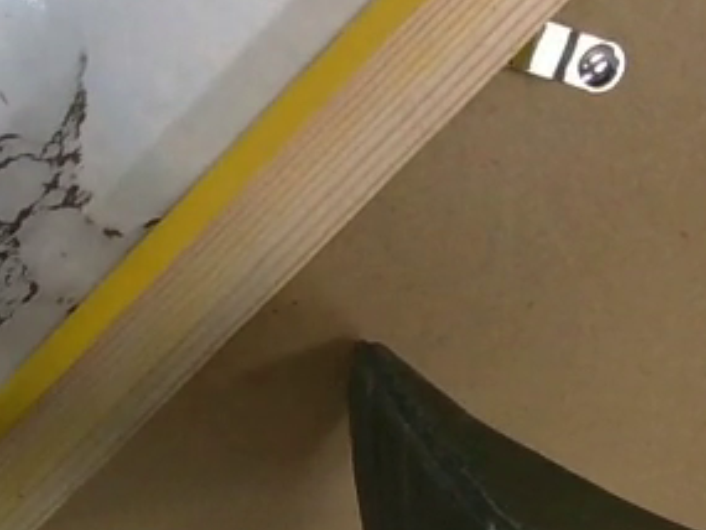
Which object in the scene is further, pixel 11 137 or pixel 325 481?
pixel 325 481

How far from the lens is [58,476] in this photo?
0.14 metres

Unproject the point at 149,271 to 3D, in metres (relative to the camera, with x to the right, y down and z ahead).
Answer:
(-0.030, 0.001, 0.141)

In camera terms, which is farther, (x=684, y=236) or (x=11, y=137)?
(x=684, y=236)

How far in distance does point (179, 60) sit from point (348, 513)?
79 mm

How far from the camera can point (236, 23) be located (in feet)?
0.47

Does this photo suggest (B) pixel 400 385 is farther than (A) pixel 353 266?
No

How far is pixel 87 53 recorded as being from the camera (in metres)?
0.14

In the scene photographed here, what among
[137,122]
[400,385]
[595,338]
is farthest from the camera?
[595,338]

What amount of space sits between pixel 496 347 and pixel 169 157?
0.06m

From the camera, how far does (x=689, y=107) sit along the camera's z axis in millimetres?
155

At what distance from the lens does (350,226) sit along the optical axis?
0.488ft

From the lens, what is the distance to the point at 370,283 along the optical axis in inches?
6.01

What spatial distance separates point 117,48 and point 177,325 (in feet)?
0.14

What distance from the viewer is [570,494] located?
9.2 centimetres

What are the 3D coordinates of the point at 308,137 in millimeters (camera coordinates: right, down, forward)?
(-7, -18, 135)

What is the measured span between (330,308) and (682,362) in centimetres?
6.1

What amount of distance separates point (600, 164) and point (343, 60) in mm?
44

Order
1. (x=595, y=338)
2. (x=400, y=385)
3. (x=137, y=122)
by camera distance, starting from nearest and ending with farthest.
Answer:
1. (x=400, y=385)
2. (x=137, y=122)
3. (x=595, y=338)

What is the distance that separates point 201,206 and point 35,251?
0.092ft

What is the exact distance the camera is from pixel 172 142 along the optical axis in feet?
0.48

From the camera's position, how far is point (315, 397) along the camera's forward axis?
157 mm

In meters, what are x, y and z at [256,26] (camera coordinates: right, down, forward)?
(-0.015, -0.036, 0.145)
